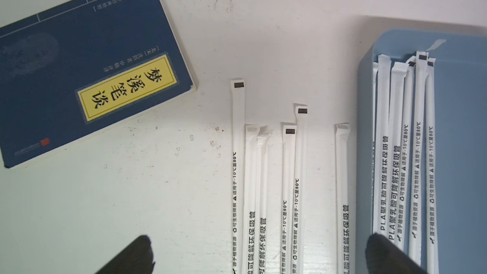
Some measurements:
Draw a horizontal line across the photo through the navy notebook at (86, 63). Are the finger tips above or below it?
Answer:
The finger tips appear below the navy notebook at (86, 63) in the photo.
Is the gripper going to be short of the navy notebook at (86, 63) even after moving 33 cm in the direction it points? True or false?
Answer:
false
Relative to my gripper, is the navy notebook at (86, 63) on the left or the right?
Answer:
Left, that's it.
